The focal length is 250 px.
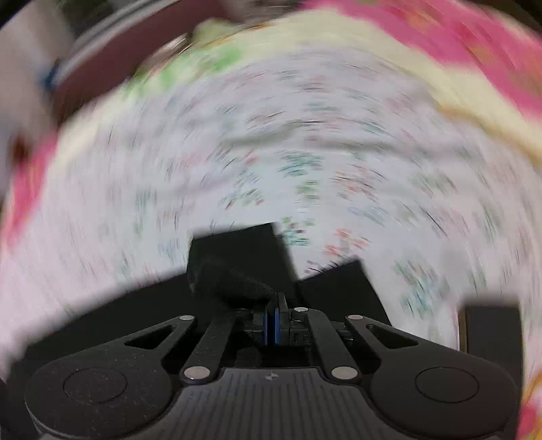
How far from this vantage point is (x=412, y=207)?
0.605 ft

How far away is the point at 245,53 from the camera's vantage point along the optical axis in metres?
0.429

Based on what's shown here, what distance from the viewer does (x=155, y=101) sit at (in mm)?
410

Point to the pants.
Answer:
(237,261)

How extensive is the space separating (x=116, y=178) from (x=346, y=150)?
1.189 ft

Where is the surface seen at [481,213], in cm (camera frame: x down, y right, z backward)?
(-2.0, 18.0, -16.2)

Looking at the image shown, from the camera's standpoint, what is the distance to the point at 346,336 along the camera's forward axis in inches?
3.05

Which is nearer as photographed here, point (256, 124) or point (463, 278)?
point (463, 278)

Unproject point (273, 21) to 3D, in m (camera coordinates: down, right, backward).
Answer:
(-0.662, -0.004, -0.559)

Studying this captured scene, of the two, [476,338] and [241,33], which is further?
[241,33]

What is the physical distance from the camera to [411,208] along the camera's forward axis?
0.184m

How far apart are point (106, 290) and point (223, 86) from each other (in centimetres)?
36.5

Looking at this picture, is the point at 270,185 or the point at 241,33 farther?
the point at 241,33

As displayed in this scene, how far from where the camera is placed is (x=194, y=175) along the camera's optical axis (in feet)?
0.980

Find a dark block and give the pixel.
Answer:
[491, 332]

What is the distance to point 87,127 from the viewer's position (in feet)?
1.613

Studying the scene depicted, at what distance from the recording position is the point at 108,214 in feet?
1.032

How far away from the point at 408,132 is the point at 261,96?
0.215 metres

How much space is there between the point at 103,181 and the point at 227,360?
435 millimetres
